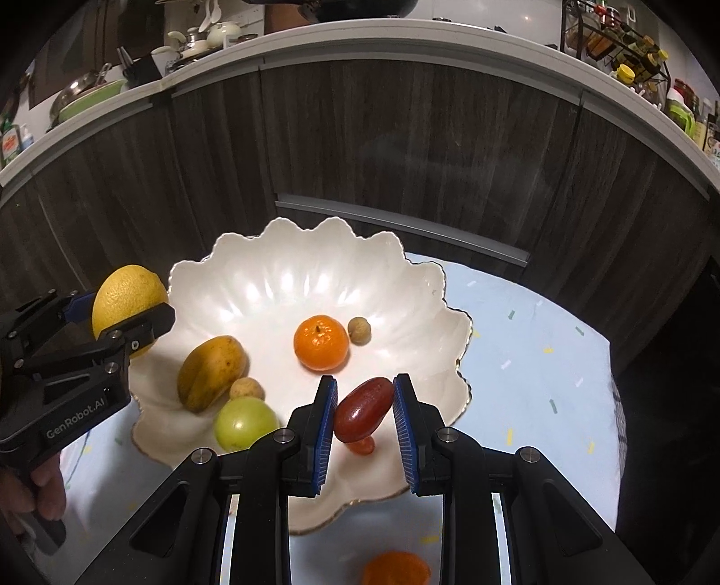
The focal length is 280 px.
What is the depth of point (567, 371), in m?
0.24
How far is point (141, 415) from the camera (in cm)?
14.4
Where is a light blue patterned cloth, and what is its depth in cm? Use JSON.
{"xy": [536, 368], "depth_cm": 24.4}
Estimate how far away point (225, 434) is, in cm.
15.7
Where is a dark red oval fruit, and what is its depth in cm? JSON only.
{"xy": [363, 409], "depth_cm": 10.4}
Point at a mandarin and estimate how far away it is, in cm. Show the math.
Pixel: (321, 342)
Opposite edges: (309, 318), (333, 368)
Size in pixels = √((333 - 309)² + (368 - 318)²) = 55 px
True size ≈ 4.6 cm
Distance from the camera = focal length × true size / size in pixels = 280 × 4.6 / 55 = 23.4 cm
